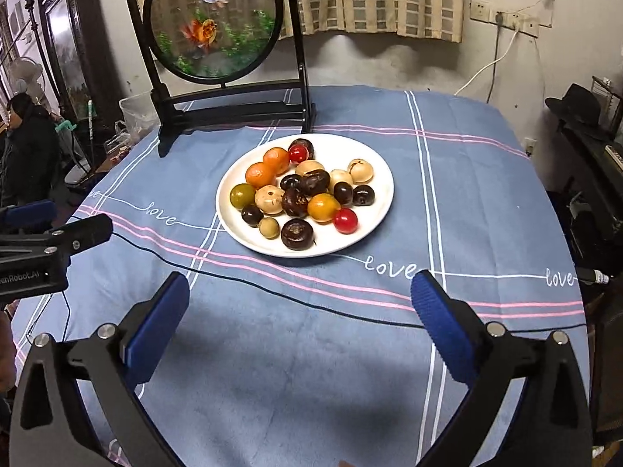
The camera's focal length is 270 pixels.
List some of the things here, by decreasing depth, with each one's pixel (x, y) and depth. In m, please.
white oval plate: [333, 151], 0.452 m
red cherry tomato: [298, 153], 0.436 m
beige round fruit: [305, 166], 0.403 m
beige round fruit: [361, 171], 0.386 m
dark brown round fruit: [293, 180], 0.380 m
beige round fruit: [336, 176], 0.375 m
green round fruit: [241, 195], 0.373 m
beige round fruit: [268, 198], 0.364 m
dark brown round fruit: [363, 195], 0.359 m
dark brown round fruit: [251, 214], 0.357 m
dark brown round fruit: [342, 191], 0.351 m
dark brown round fruit: [294, 203], 0.349 m
dark brown round fruit: [314, 182], 0.346 m
beige round fruit: [322, 207], 0.340 m
red cherry tomato: [345, 221], 0.327 m
dark brown round fruit: [297, 234], 0.323 m

